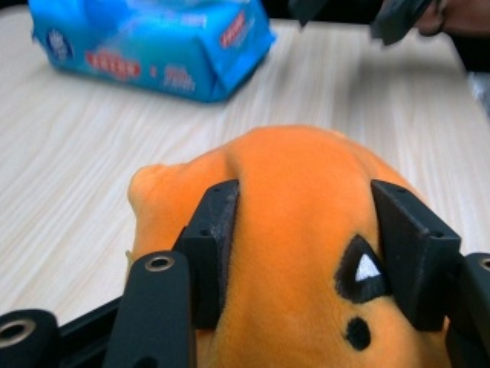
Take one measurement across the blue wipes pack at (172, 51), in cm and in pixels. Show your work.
Actual size: about 21.4 cm
Opposite edges: (46, 51), (267, 51)
Size in pixels = 267 - 46 = 221 px
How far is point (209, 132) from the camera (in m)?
0.271
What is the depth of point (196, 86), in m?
0.283
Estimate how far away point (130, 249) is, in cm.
19.5
